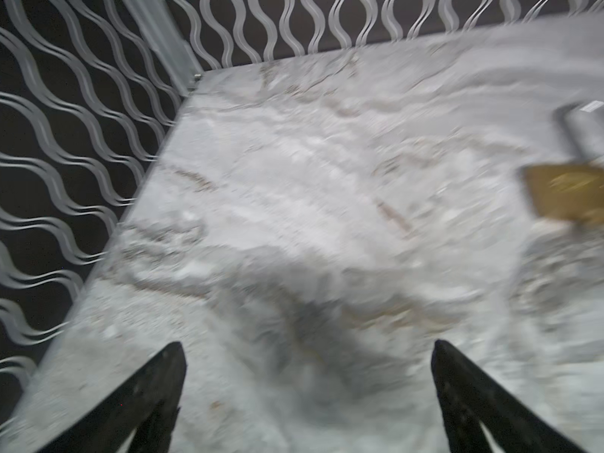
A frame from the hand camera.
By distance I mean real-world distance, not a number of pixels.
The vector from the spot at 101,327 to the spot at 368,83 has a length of 386 millimetres.
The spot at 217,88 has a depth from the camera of 401 millimetres.
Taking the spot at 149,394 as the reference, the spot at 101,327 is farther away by 155 millimetres.
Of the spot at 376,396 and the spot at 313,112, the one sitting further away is the spot at 313,112.
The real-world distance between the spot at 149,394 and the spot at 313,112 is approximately 310 millimetres.
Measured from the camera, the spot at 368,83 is 327 millimetres away.
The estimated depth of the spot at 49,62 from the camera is 281 millimetres.
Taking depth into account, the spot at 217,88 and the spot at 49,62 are 192 millimetres apart.
